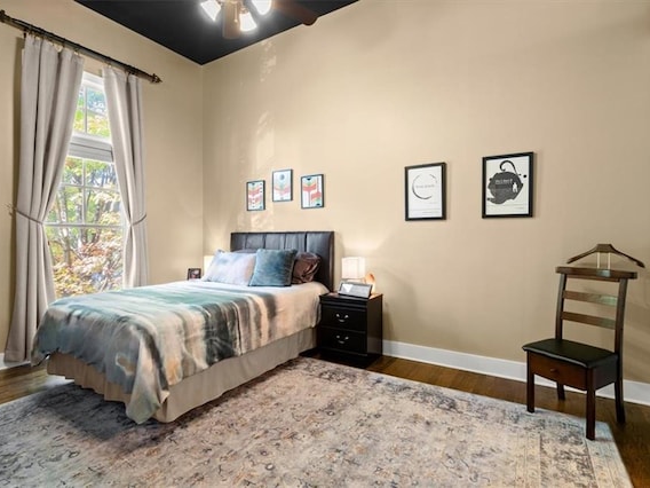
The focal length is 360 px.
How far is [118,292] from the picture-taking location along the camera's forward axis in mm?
3073

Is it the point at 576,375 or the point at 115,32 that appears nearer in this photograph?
the point at 576,375

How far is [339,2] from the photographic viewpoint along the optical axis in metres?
3.69

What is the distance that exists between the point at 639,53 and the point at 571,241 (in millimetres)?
1380

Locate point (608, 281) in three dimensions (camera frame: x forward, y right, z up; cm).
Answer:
(248, 195, -26)

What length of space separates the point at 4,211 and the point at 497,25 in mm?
4629

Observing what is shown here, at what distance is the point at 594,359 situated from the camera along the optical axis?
6.87 feet

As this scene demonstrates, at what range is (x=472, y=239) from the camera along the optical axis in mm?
3164

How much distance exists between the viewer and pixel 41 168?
3336mm

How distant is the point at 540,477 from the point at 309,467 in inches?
44.6

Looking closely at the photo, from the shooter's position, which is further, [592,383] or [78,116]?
[78,116]

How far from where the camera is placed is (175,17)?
389 cm

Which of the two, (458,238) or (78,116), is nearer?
(458,238)

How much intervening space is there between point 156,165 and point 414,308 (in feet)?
11.8

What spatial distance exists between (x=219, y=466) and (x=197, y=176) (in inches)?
159

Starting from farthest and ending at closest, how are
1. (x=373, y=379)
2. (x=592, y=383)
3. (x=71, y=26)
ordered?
(x=71, y=26), (x=373, y=379), (x=592, y=383)

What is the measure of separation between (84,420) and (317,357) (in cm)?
191

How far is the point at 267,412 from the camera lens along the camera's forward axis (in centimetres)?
239

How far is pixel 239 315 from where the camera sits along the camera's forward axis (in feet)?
8.96

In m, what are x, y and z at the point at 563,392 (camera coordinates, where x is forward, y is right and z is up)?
(2.63, 1.74, -1.08)

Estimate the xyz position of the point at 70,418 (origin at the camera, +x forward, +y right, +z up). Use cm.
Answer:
(229, -164, -113)

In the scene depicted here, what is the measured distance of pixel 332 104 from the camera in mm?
3904

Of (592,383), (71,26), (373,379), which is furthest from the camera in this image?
(71,26)
